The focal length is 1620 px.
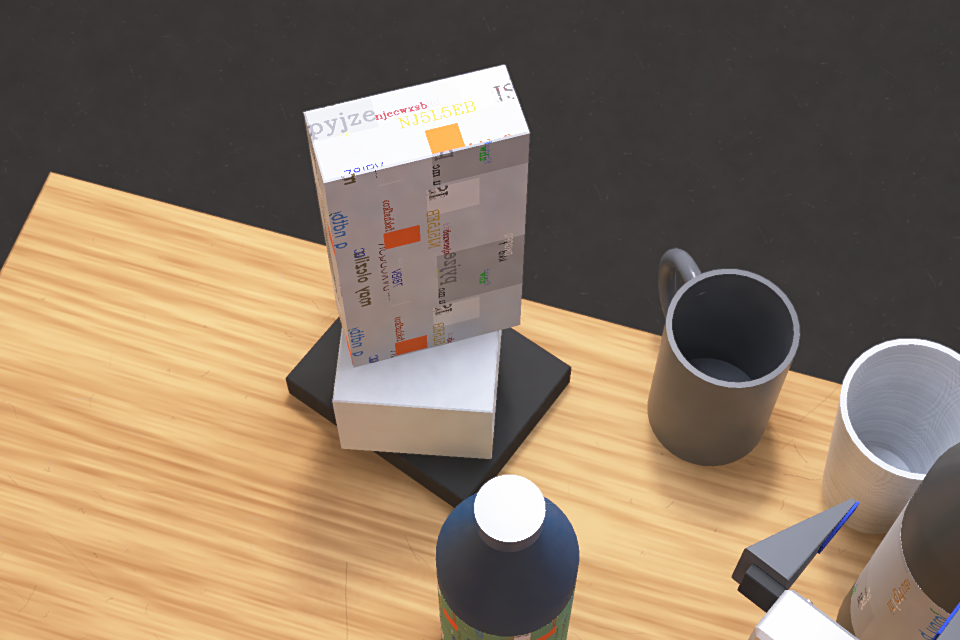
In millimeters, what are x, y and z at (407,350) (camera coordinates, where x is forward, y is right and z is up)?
(833, -37, -16)

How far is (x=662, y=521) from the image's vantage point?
0.89m

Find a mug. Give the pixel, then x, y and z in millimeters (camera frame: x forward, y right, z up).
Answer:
(724, 346), at (910, 137, -15)

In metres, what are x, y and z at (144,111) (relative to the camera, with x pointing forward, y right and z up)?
(2.142, -0.443, 0.275)

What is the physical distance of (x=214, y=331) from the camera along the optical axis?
0.94m

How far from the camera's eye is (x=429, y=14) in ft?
7.26

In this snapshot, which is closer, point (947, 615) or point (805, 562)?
point (805, 562)

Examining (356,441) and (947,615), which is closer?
(947,615)

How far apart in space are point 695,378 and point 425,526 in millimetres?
176

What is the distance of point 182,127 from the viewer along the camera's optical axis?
6.989 ft

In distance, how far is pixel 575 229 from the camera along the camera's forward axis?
2.06 m

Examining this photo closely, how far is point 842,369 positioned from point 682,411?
3.825ft

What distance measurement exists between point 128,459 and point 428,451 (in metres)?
0.17

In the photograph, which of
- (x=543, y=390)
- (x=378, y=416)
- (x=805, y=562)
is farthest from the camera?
(x=543, y=390)

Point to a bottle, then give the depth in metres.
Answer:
(506,565), 0.699 metres

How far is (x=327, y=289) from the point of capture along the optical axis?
95.1 centimetres

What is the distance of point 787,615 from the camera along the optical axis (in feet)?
2.00

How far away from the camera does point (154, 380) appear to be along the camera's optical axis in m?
0.92

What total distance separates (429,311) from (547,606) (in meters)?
0.16
